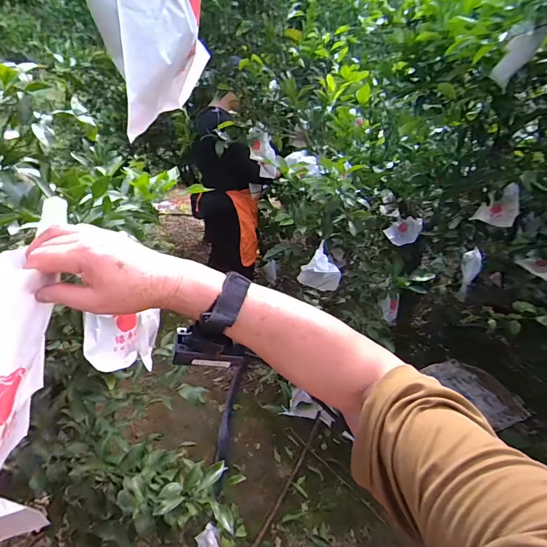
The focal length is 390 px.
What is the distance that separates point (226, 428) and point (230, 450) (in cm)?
8.2

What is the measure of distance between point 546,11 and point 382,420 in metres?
0.94

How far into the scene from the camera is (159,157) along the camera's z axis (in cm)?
214.1

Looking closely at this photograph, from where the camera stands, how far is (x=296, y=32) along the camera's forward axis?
130.4 cm

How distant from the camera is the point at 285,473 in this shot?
152.5cm

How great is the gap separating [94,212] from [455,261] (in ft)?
4.49

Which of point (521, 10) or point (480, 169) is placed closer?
point (521, 10)

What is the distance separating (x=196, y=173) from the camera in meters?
2.30

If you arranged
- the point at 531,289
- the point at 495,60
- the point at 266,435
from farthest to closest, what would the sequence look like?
the point at 531,289
the point at 266,435
the point at 495,60

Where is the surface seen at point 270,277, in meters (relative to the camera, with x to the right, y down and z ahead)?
(-0.017, 0.023, 2.249)

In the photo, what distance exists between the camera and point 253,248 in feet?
6.66

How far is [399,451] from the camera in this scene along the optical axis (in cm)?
31.0

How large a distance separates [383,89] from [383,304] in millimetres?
865

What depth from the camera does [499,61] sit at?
97.2cm

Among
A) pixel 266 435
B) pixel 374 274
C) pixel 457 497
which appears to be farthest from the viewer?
pixel 266 435

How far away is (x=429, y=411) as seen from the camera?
31.6 cm

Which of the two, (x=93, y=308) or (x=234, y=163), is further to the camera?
(x=234, y=163)

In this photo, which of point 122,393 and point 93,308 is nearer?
point 93,308

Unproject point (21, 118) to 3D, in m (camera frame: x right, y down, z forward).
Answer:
(-0.444, -0.273, 0.694)

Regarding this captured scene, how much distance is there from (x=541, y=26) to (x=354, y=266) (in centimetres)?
96.1

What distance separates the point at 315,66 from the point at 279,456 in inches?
72.31

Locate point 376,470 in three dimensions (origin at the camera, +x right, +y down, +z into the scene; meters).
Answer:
(0.089, 0.169, 0.339)

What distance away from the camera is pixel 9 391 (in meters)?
0.34
